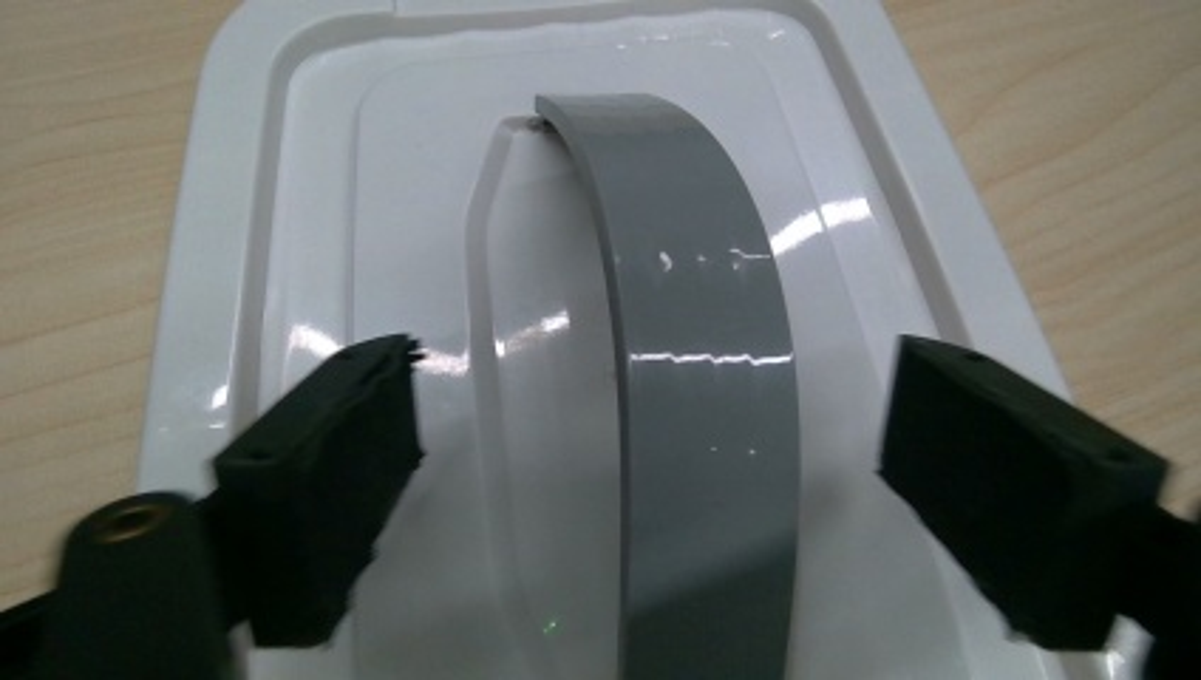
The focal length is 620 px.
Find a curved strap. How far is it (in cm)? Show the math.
Position in the image: (706, 375)
Edge pixels: (621, 393), (791, 367)
Apparent size = sqrt((791 - 621)^2 + (393 - 367)^2) = 172 px
Real size ≈ 2.4 cm
Distance from the camera = focal length * real size / apparent size = 620 * 2.4 / 172 = 8.7 cm
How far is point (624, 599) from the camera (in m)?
0.081
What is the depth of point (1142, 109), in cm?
16.1
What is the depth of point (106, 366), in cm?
12.5
